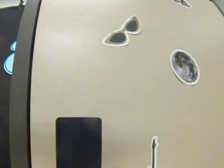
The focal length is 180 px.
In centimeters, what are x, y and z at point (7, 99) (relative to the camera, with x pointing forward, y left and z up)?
(55.0, 36.9, -4.3)

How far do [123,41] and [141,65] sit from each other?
0.035 m

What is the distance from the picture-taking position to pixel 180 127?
0.577 ft

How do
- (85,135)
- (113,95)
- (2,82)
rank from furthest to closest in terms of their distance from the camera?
(2,82), (113,95), (85,135)

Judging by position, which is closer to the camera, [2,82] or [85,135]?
[85,135]

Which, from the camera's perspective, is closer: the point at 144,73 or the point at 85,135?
the point at 85,135

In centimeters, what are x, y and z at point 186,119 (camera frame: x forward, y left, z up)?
(18.0, -8.3, -3.9)

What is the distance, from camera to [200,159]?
17.7 cm

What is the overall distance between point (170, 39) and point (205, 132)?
0.132m

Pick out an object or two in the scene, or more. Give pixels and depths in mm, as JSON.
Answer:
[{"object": "pale shoe cabinet door", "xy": [104, 94], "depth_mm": 158}]

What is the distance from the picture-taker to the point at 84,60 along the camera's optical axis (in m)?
0.163

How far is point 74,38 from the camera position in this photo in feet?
0.550

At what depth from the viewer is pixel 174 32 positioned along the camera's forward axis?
215 mm

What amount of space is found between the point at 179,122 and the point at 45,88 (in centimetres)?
14.0

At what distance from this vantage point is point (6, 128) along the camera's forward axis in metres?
0.509

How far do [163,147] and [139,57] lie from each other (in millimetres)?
108

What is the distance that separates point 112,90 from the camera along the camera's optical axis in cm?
16.1

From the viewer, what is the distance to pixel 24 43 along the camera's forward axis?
0.492ft
